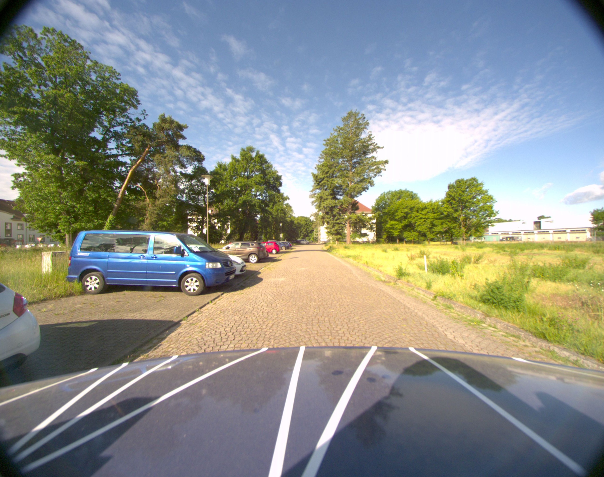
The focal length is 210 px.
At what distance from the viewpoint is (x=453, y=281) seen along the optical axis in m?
6.59

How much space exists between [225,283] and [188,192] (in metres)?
42.1

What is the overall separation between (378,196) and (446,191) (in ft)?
113

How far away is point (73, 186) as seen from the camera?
96.8 ft

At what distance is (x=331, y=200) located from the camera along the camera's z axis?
46.2 meters

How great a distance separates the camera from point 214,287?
644 centimetres

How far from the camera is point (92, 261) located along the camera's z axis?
6.27 metres

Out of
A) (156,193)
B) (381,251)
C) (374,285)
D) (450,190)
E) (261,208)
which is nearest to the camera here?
(374,285)

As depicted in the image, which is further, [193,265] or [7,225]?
[7,225]

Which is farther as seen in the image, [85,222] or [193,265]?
[85,222]

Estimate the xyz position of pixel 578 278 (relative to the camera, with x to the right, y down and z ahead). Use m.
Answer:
(8.85, 1.22, 6.81)

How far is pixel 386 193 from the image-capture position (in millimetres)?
71185

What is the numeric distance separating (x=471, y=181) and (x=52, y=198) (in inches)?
2338

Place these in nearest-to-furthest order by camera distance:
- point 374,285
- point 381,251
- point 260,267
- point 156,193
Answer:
1. point 374,285
2. point 260,267
3. point 381,251
4. point 156,193

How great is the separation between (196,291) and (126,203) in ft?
109

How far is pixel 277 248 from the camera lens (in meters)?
25.6

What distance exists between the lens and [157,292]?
729 centimetres

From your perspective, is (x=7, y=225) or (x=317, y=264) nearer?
(x=317, y=264)

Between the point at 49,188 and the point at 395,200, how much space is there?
70.2 metres

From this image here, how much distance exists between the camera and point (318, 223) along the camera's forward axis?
50.9 m

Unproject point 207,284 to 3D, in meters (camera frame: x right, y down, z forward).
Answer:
(-2.82, 1.29, 6.24)

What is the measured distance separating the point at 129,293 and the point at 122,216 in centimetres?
3080

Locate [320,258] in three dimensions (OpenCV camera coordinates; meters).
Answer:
(1.59, 1.57, 19.05)
